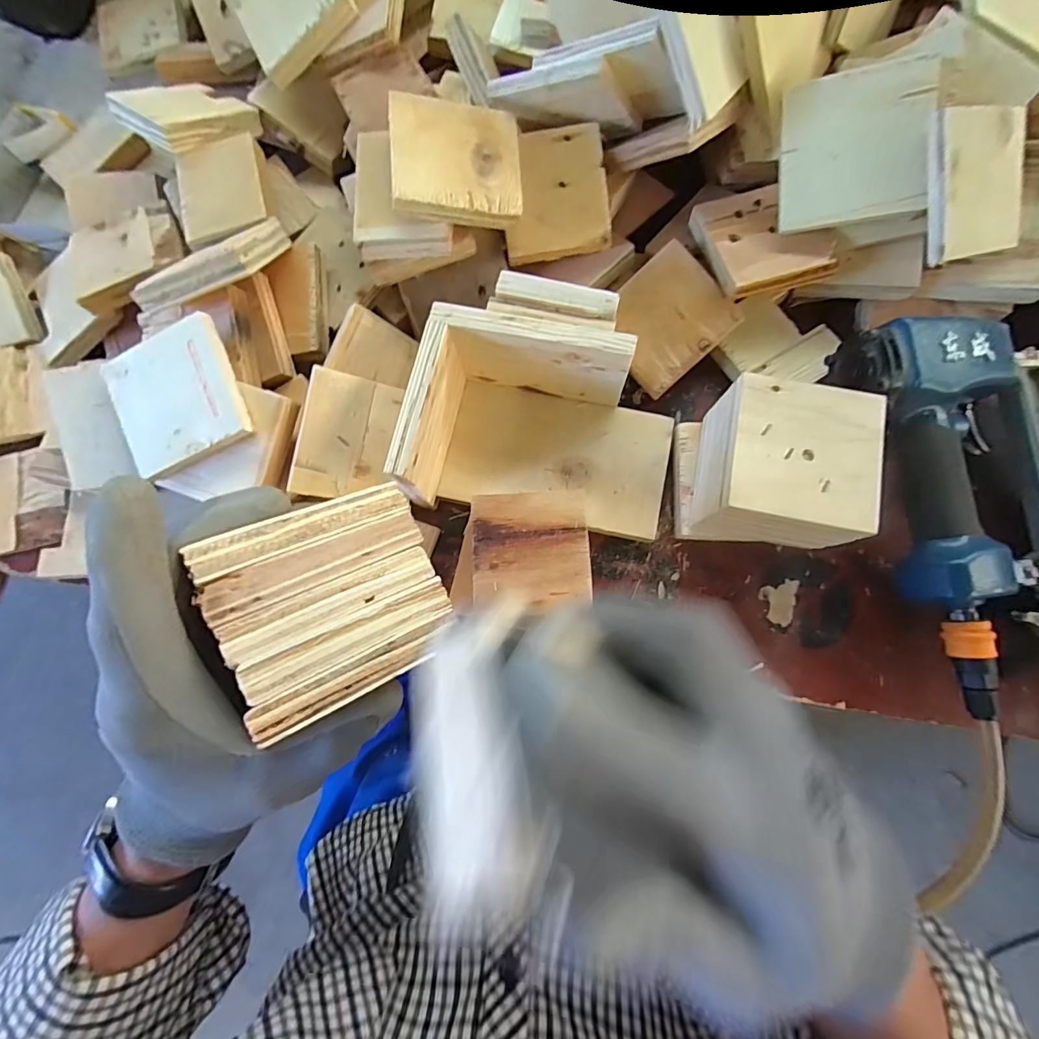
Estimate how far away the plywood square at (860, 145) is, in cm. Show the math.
Opposite edges: (860, 67), (860, 223)
True span ≈ 10.9 cm
Apparent span = 223 - 67 = 156 px
Focal length ≈ 470 px
Distance from the camera = focal length × true span / apparent span = 470 × 10.9 / 156 = 32.8 cm
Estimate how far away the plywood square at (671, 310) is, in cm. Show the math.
Opposite edges: (631, 374), (723, 292)
True span ≈ 10.0 cm
Apparent span = √((723 - 631)² + (374 - 292)²) = 123 px
Distance from the camera = focal length × true span / apparent span = 470 × 10.0 / 123 = 38.2 cm
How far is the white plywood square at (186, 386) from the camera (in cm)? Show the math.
Opposite edges: (153, 335), (202, 458)
True span ≈ 9.5 cm
Apparent span = √((202 - 153)² + (458 - 335)²) = 132 px
Distance from the camera = focal length × true span / apparent span = 470 × 9.5 / 132 = 33.8 cm
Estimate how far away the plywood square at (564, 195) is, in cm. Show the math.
Opposite edges: (558, 127), (558, 259)
True span ≈ 10.5 cm
Apparent span = 259 - 127 = 132 px
Distance from the camera = focal length × true span / apparent span = 470 × 10.5 / 132 = 37.4 cm
